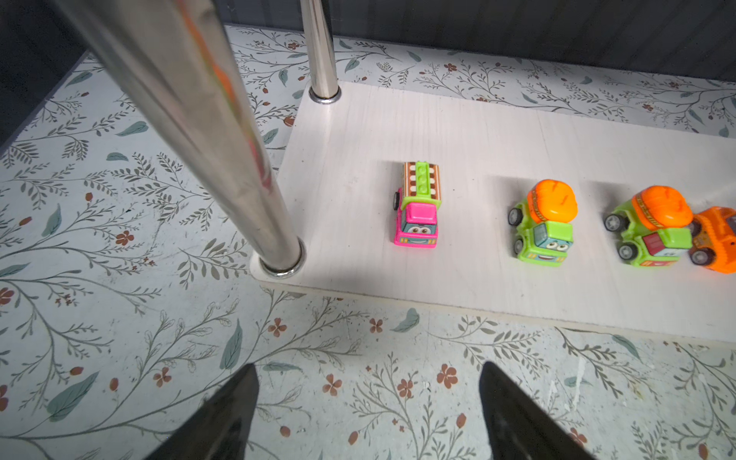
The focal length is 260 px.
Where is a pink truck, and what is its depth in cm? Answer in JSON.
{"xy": [418, 198], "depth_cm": 16.6}
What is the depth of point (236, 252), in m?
0.242
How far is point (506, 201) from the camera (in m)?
0.211
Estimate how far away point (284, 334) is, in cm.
21.5
